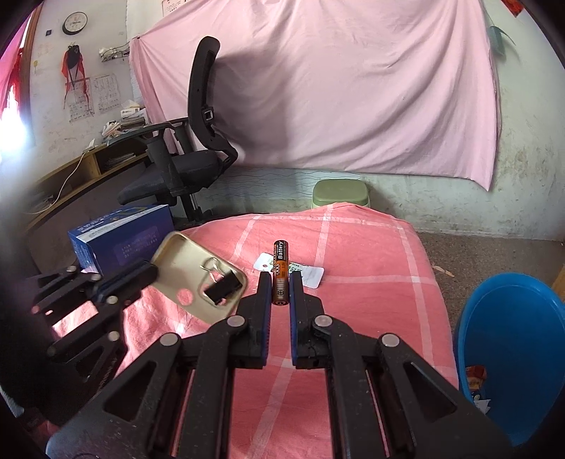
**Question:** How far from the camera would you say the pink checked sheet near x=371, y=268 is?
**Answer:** 203mm

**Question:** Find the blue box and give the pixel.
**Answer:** x=119, y=236

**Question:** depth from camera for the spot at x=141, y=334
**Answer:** 157mm

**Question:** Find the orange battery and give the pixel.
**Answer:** x=280, y=272

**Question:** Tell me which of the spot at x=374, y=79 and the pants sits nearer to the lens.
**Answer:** Pants not found

